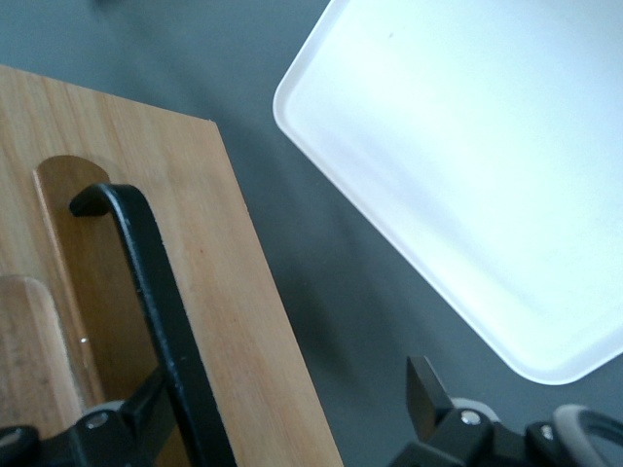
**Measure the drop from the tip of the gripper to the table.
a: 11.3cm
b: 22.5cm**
b

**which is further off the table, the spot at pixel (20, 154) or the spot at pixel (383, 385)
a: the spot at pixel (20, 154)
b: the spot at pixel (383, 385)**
a

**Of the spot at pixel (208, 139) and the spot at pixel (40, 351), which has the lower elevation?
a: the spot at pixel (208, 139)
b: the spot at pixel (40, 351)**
a

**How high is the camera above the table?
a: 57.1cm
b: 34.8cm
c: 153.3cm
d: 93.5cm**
b

